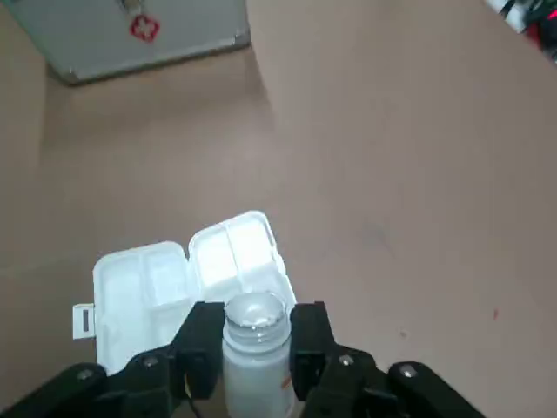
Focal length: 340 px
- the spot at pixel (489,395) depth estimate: 0.245 metres
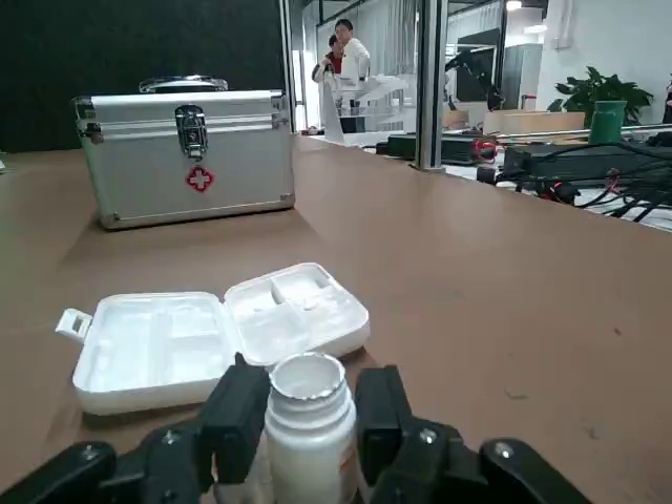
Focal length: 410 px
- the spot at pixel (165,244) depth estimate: 0.455 metres
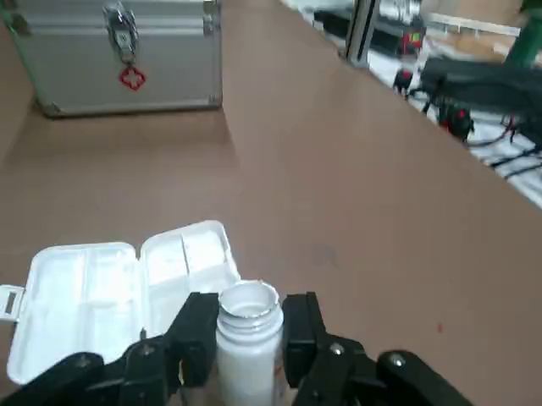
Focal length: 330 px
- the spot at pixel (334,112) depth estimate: 0.540 metres
